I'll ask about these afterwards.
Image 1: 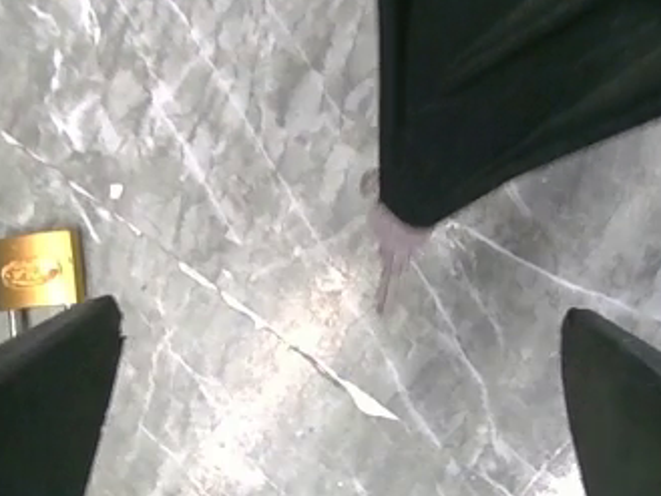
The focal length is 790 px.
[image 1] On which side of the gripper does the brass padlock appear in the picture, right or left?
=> left
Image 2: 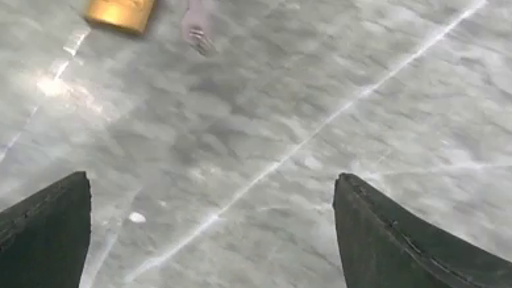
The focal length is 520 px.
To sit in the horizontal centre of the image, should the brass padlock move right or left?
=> right
